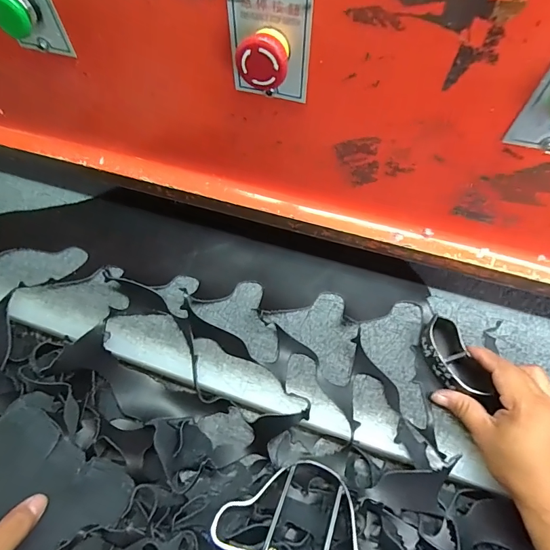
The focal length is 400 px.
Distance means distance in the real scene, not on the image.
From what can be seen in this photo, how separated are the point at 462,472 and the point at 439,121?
1.018 ft

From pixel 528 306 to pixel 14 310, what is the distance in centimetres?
58.1

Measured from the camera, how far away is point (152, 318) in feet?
1.451

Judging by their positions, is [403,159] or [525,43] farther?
[403,159]

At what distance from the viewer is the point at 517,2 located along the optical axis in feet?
0.753

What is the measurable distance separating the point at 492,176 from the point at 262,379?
282 millimetres

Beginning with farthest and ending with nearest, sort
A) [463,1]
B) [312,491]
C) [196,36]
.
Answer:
[312,491], [196,36], [463,1]

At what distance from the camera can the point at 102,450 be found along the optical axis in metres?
0.392

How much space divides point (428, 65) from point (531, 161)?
11.3cm

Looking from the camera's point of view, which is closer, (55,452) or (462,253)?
(55,452)

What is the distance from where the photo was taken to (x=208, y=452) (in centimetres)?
40.3

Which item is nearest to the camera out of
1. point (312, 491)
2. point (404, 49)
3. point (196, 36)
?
point (404, 49)

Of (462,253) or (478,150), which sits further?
(462,253)

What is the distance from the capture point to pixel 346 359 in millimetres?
424

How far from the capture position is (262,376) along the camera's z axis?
1.363 ft

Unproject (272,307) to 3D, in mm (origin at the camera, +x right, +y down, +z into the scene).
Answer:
(-3, 37, 446)

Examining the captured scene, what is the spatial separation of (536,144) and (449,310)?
205mm

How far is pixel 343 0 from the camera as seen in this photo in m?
0.252

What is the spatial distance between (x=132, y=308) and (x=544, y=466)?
1.359 feet

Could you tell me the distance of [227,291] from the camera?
18.13 inches

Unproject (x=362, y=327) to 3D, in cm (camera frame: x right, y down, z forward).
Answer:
(9.5, 5.8, 43.8)

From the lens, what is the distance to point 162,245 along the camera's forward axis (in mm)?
480

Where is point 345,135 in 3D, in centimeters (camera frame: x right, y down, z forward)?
(6.0, -11.9, 34.4)
